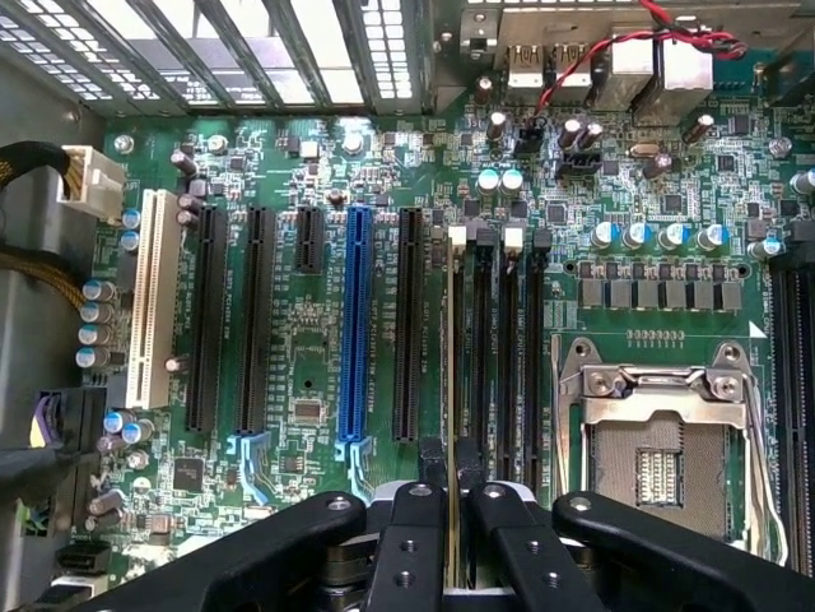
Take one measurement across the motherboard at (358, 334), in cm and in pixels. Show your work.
Real span ≈ 26.8 cm
Edge pixels: (92, 344), (772, 321)
Span in the image = √((772 − 92)² + (344 − 321)²) = 680 px
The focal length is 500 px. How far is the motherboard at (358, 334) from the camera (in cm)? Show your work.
Depth = focal length × real span ÷ span in the image = 500 × 26.8 ÷ 680 = 19.7 cm
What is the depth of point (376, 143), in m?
0.208
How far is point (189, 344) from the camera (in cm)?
20.3
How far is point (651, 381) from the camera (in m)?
0.186
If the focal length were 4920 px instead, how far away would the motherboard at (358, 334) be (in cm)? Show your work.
Depth = focal length × real span ÷ span in the image = 4920 × 26.8 ÷ 680 = 193.9 cm
